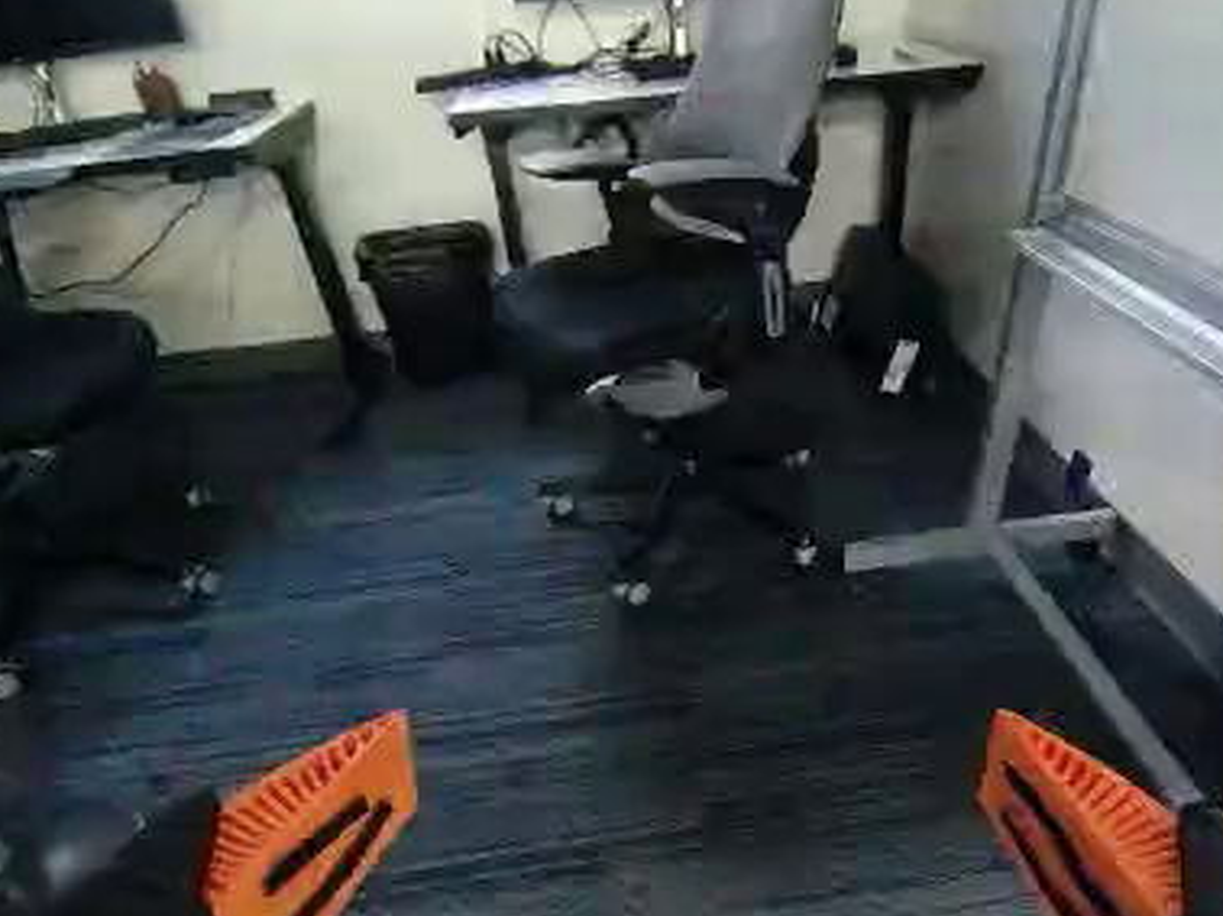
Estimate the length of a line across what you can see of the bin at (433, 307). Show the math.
True size ≈ 44.3 cm
Edges: (421, 225), (445, 381)
Apparent size = √((445 - 421)² + (381 - 225)²) = 158 px
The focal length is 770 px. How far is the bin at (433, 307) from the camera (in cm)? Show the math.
Depth = focal length × true size / apparent size = 770 × 44.3 / 158 = 215.9 cm
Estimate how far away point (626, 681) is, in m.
1.37
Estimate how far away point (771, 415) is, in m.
1.99
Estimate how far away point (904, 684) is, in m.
1.31
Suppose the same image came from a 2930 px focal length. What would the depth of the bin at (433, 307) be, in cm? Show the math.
Depth = focal length × true size / apparent size = 2930 × 44.3 / 158 = 821.5 cm
